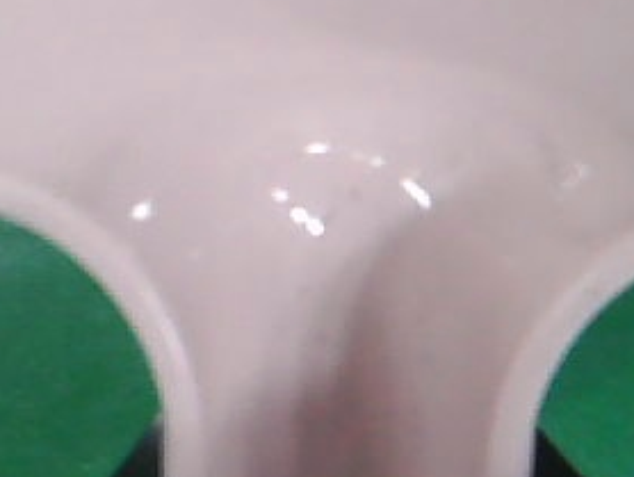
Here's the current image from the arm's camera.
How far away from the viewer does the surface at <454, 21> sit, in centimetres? 13.6 centimetres or so.
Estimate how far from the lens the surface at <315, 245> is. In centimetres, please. 11.9 centimetres, roughly.
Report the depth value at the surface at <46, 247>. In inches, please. 7.6 inches or so.
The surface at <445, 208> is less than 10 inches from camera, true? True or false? True
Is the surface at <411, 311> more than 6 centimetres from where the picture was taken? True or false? True
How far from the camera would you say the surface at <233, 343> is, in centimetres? It's about 11.1 centimetres away.
